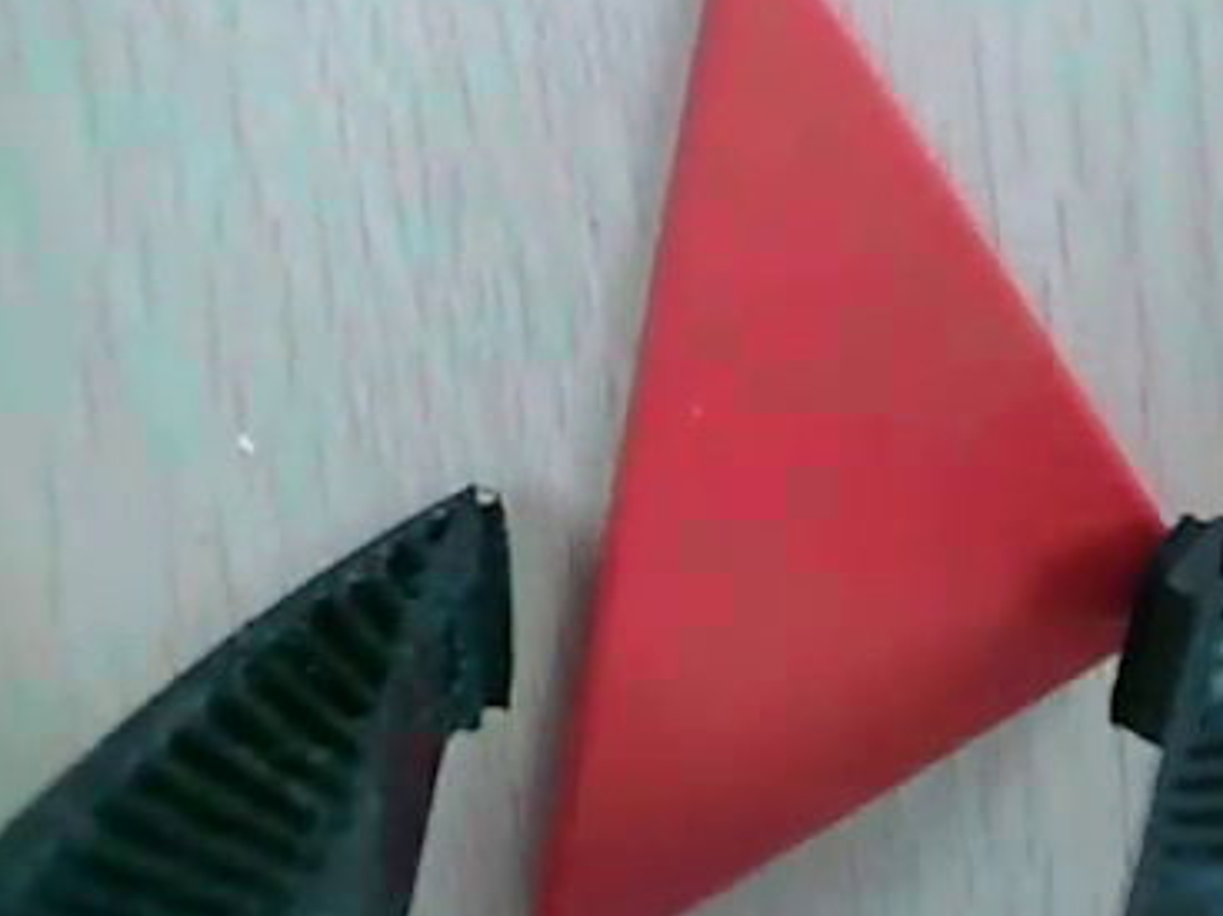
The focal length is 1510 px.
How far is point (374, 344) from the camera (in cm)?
12.5
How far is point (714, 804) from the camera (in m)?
0.130
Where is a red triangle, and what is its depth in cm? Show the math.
Position in the image: (881, 534)
Edge pixels: (627, 434), (1160, 534)
Apparent span = sqrt((1160 - 627)^2 + (534 - 434)^2) = 542 px
Real span: about 4.5 cm
Depth = focal length * real span / apparent span = 1510 * 4.5 / 542 = 12.5 cm
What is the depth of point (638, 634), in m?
0.125
